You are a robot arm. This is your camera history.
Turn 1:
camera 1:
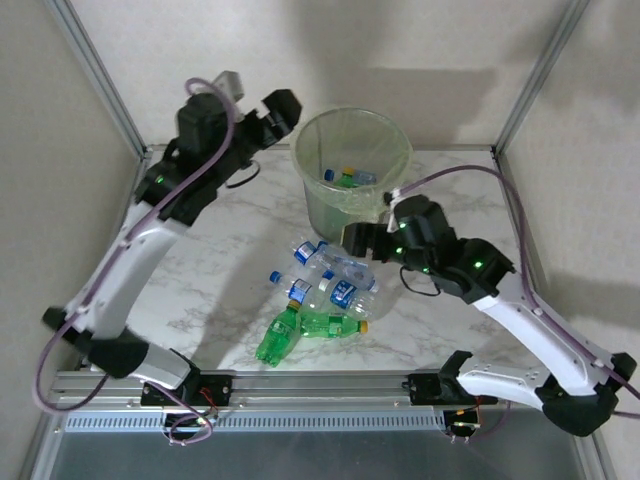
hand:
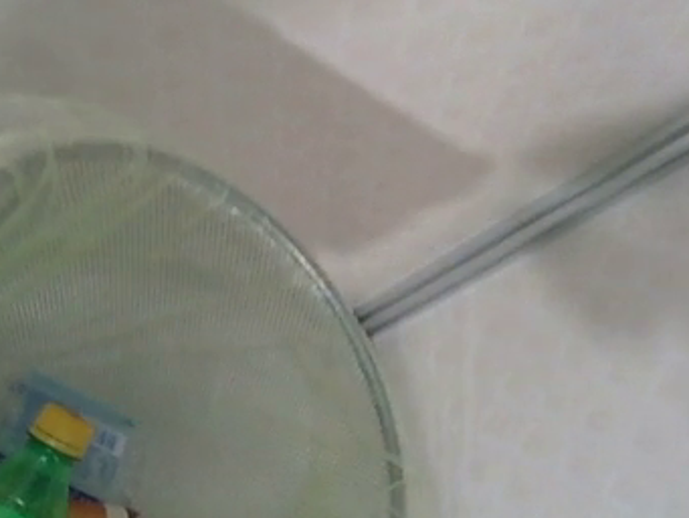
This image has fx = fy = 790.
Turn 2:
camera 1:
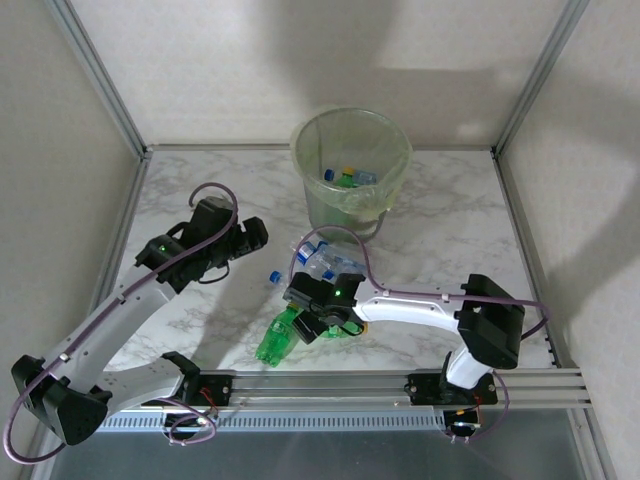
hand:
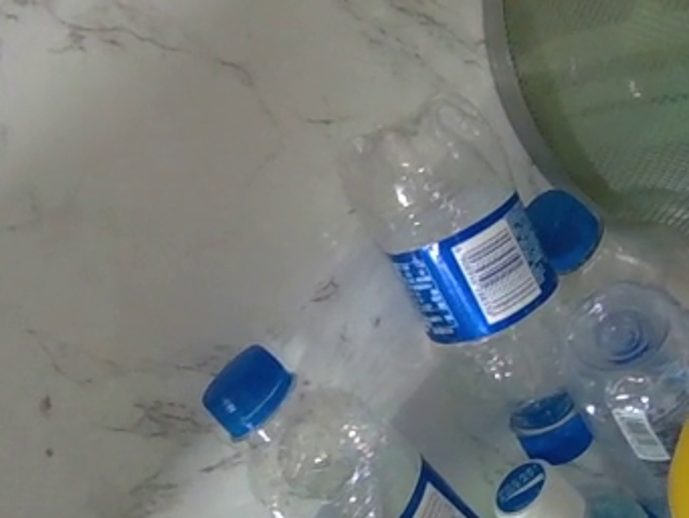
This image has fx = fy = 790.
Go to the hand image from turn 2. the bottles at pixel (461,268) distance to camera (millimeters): 296
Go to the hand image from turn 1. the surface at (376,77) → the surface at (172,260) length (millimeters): 264
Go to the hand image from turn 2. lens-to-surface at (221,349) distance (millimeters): 310
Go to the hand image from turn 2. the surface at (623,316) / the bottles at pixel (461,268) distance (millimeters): 59
